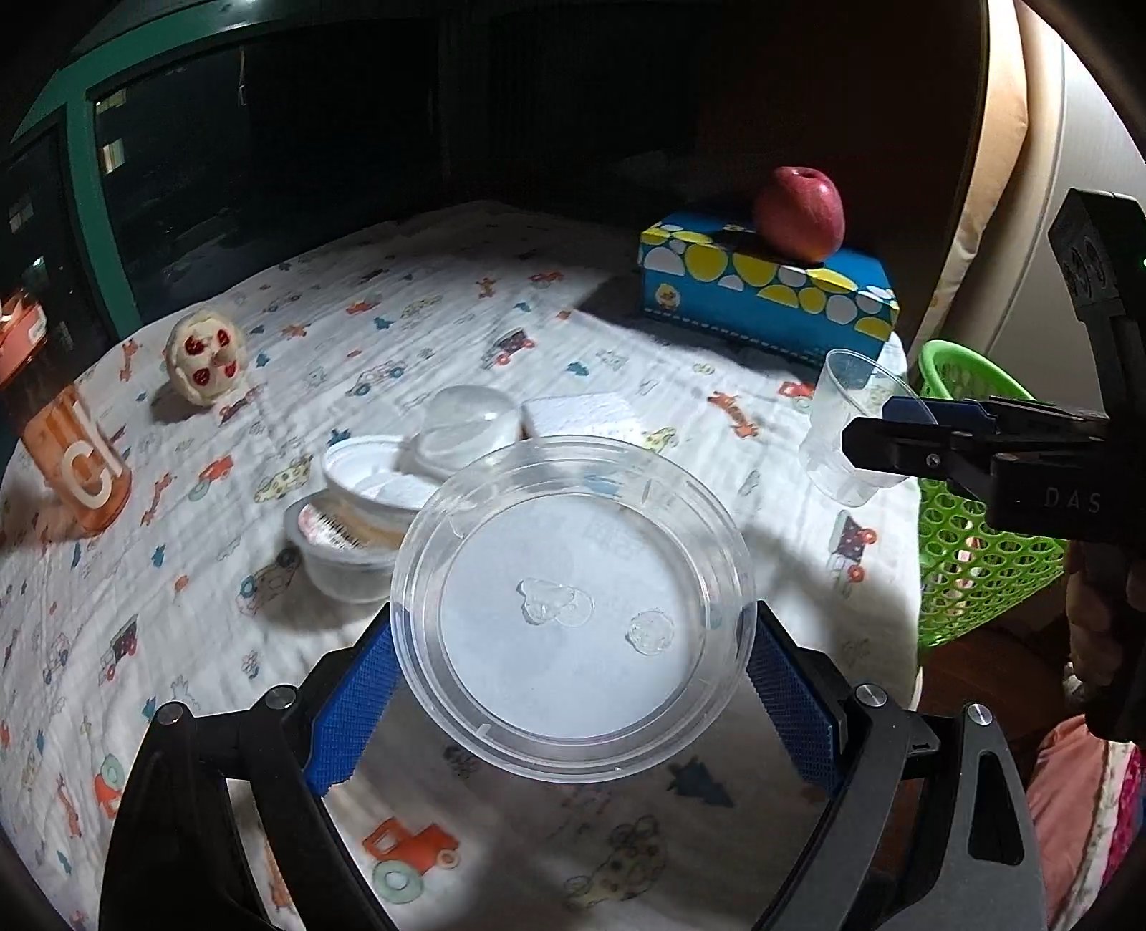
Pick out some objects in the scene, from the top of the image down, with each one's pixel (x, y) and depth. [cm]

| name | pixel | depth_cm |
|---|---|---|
| red apple | [799, 212] | 25.3 |
| blue tissue box | [700, 270] | 31.7 |
| round plastic container | [462, 425] | 23.2 |
| round plastic container | [372, 475] | 21.4 |
| round plastic container | [348, 561] | 16.3 |
| round plastic container | [574, 609] | 11.7 |

